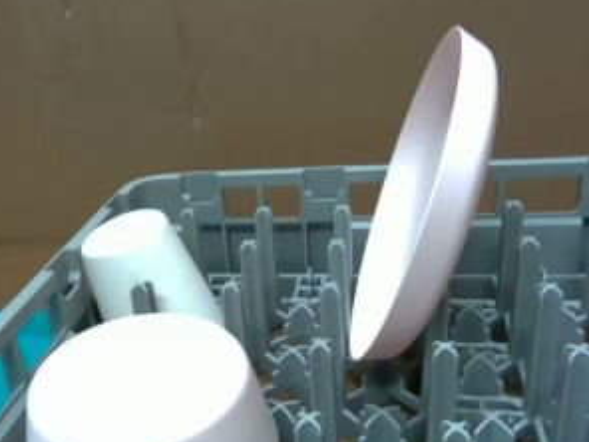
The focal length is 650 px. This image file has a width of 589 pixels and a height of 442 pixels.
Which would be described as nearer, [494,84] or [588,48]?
[494,84]

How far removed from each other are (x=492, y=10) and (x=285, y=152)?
0.663 feet

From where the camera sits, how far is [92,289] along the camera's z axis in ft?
1.27

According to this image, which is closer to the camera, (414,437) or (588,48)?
(414,437)

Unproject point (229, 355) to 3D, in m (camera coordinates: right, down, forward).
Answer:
(-0.028, 0.058, 0.274)

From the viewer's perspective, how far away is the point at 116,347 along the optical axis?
28.3 cm

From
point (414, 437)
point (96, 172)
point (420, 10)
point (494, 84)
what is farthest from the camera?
point (96, 172)

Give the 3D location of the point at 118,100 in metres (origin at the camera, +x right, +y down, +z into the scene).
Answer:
(-0.167, -0.113, 0.599)

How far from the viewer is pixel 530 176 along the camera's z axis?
0.46 metres

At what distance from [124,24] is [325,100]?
0.624 ft

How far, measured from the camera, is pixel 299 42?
0.57 metres

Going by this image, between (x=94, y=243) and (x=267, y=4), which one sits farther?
(x=267, y=4)

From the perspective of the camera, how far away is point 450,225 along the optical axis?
0.874 feet

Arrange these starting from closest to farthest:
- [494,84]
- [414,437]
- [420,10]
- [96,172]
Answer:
[494,84] < [414,437] < [420,10] < [96,172]

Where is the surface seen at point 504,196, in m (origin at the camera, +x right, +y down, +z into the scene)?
(0.140, -0.016, 0.466)

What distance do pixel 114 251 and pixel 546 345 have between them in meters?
0.23

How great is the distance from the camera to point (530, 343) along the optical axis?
38.3cm

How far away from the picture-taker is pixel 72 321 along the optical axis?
1.215ft

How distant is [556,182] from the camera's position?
1.558 feet

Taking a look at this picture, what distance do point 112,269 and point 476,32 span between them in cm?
36.2

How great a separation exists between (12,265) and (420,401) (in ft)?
1.41

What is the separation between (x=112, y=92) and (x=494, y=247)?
361mm

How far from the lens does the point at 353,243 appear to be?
18.49 inches
